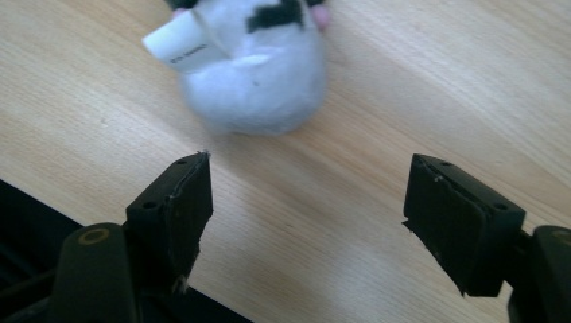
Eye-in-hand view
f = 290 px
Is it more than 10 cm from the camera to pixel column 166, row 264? no
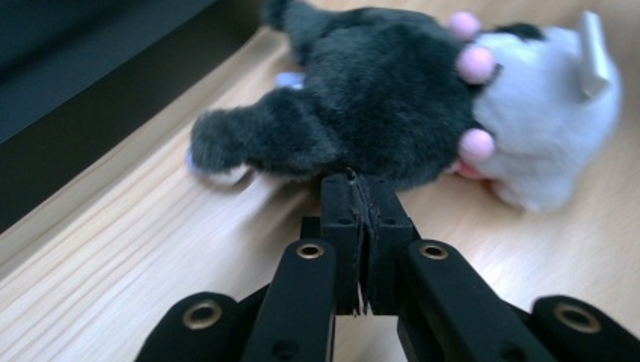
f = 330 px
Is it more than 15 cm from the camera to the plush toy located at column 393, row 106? no
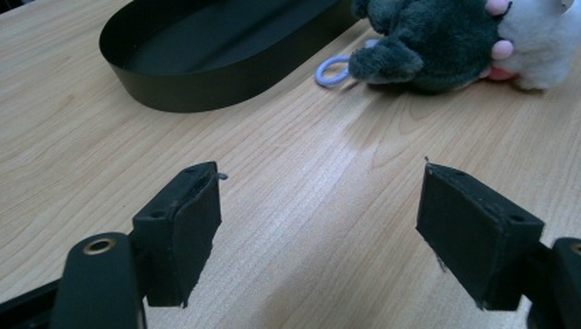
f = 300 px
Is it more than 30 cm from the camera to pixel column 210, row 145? no
